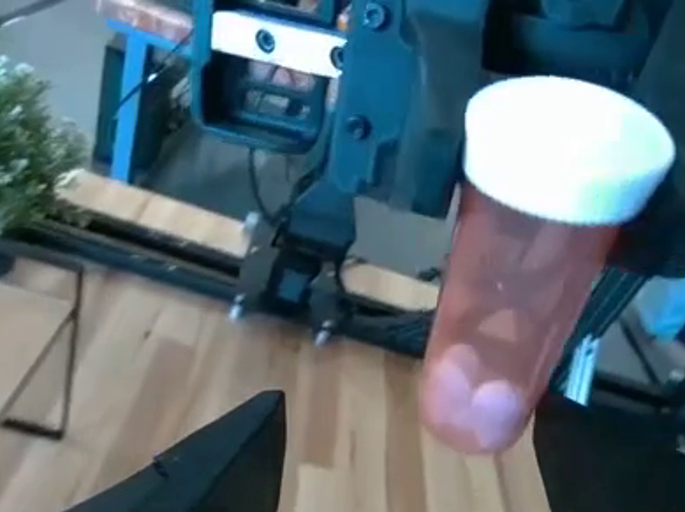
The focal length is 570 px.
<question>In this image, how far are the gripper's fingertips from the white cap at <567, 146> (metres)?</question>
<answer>0.055 m</answer>
